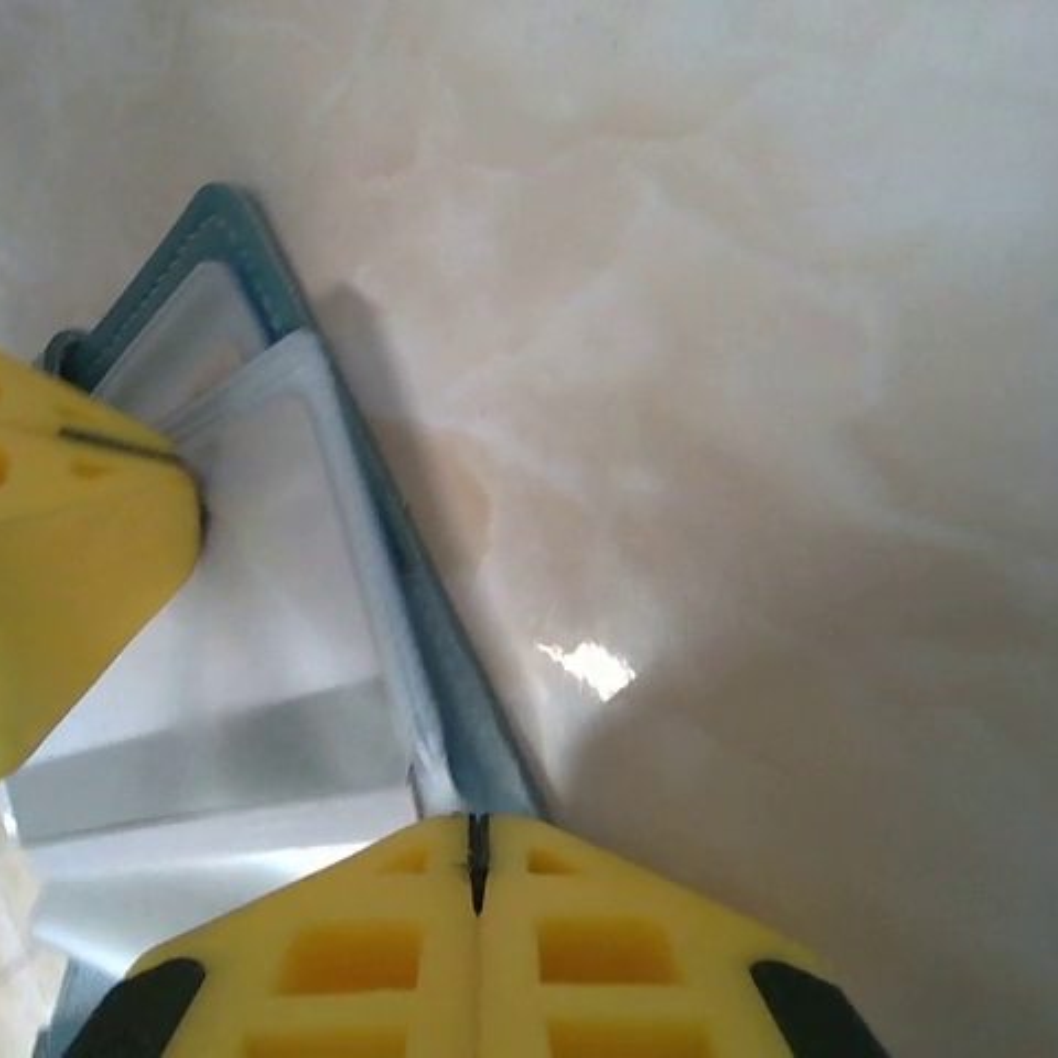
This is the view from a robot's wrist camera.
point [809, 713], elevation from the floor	0 cm
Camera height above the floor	8 cm
